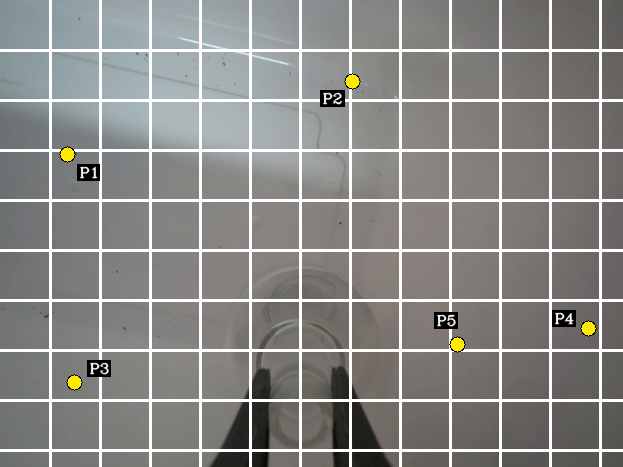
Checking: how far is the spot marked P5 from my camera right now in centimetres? From where the picture was taken, the spot marked P5 is about 19.8 cm away.
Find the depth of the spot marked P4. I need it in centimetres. In camera coordinates, the spot marked P4 has a depth of 20.5 cm.
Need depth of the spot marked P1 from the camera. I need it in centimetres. The picture puts the spot marked P1 at a depth of 15.1 cm.
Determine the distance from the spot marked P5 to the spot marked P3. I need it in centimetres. Measured in 3D, the distance from the spot marked P5 to the spot marked P3 is 27.9 cm.
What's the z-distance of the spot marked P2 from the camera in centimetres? The estimated depth of the spot marked P2 from the camera is 16.1 cm.
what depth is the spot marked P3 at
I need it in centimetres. The spot marked P3 sits 17.8 cm from the camera.
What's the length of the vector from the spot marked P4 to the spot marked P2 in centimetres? The direct distance between the spot marked P4 and the spot marked P2 works out to 24.0 cm.
